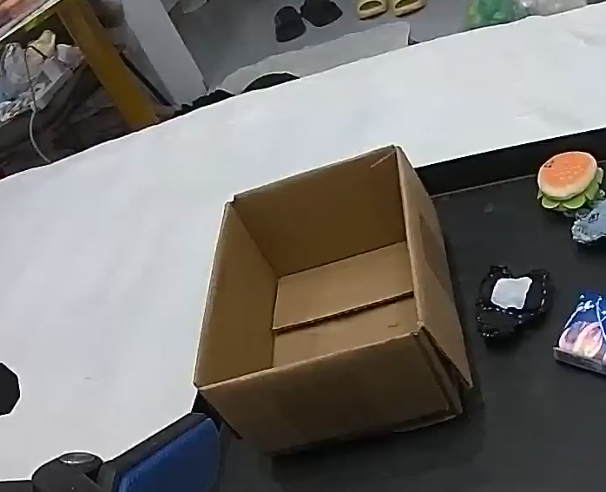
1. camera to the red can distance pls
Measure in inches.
Not in this picture.
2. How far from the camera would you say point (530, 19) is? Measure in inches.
30.7
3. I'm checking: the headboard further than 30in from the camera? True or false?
Can't see any headboard.
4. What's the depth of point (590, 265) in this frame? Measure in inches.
17.7
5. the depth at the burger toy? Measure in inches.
18.8
